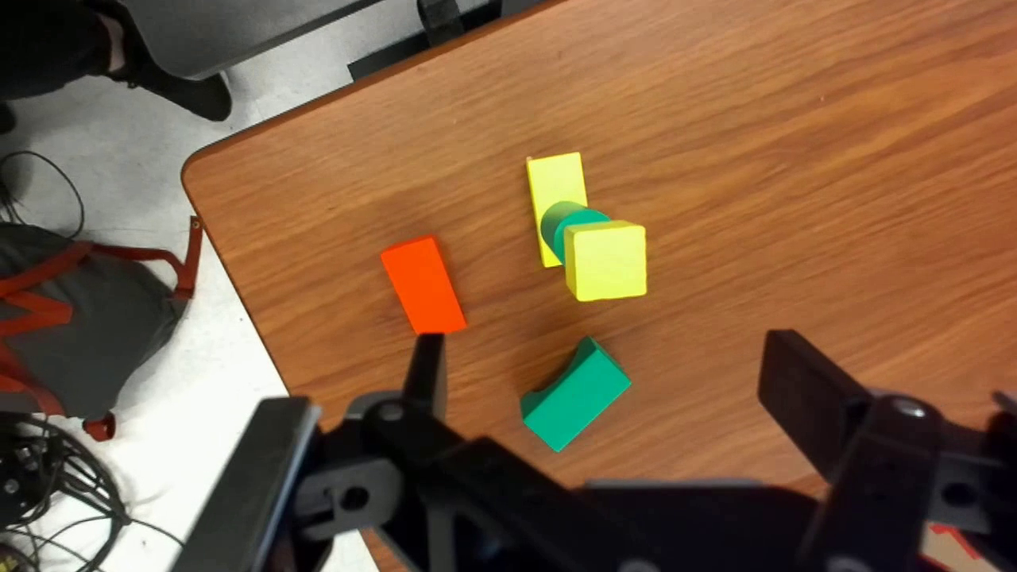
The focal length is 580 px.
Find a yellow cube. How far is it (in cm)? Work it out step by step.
Pixel: (605, 245)
Opposite edges: (566, 262), (646, 259)
Size in the image = √((646 - 566)² + (262 - 259)²) = 80 px
Actual size ≈ 3.6 cm
Depth = focal length · actual size / size in the image = 580 · 3.6 / 80 = 26.1 cm
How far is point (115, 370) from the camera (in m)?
0.99
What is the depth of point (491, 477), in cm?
8.8
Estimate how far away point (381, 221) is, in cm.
35.2
